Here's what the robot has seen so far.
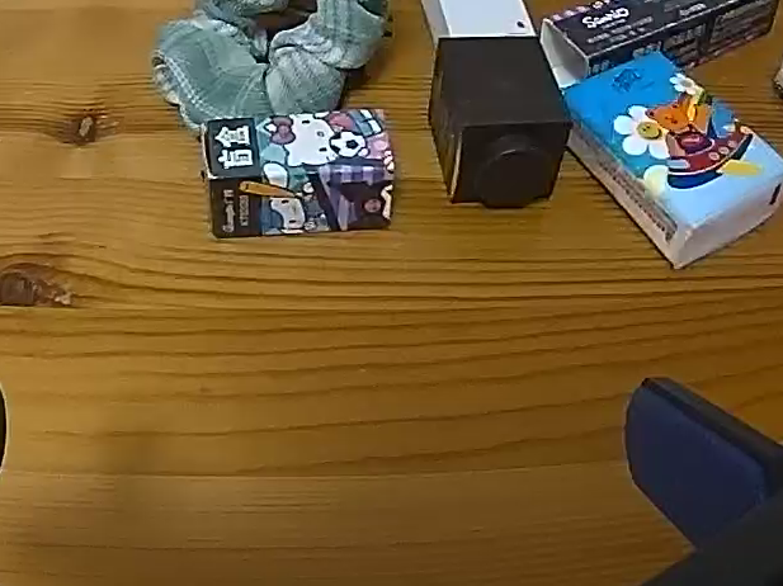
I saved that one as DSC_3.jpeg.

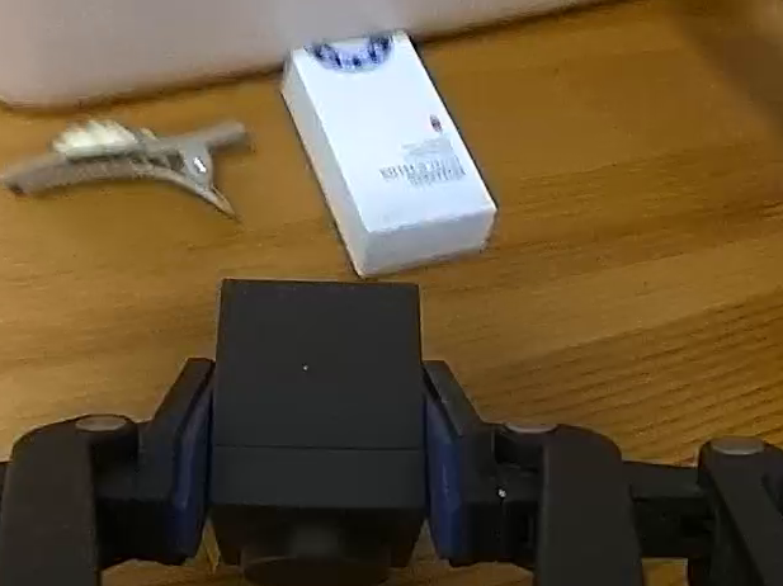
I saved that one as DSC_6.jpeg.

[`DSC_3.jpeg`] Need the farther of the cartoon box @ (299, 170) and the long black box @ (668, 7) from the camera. The long black box, it's more distant.
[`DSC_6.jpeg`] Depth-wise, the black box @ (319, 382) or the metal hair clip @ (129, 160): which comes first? The black box.
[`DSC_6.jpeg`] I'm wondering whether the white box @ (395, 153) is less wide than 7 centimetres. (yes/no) yes
